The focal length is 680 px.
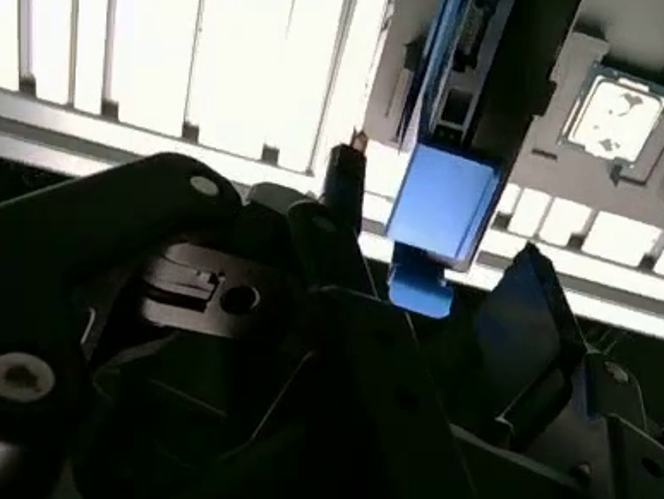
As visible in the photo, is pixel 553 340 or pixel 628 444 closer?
pixel 628 444

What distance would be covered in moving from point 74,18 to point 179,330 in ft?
0.856

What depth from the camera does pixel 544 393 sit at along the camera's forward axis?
12.1 cm

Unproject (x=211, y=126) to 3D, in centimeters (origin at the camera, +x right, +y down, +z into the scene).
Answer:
(-5.7, -5.9, 33.4)

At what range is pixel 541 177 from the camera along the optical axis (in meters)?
0.316

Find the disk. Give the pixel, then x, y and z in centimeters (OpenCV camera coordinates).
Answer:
(443, 199), at (2.7, -1.2, 16.3)

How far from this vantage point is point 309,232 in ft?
0.379

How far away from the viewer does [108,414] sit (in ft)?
0.260

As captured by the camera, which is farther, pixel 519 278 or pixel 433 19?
pixel 433 19

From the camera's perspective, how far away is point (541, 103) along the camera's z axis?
15.3cm

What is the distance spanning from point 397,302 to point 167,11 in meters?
0.204

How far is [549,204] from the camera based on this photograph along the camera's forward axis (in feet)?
1.087

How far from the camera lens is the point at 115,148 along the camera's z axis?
349 mm

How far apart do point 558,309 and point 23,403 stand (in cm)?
10.1

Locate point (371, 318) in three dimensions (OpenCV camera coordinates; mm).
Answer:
(6, 10, 94)

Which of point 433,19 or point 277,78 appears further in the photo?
point 277,78

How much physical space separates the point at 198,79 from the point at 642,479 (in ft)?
0.925

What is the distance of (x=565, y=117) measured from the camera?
0.291m
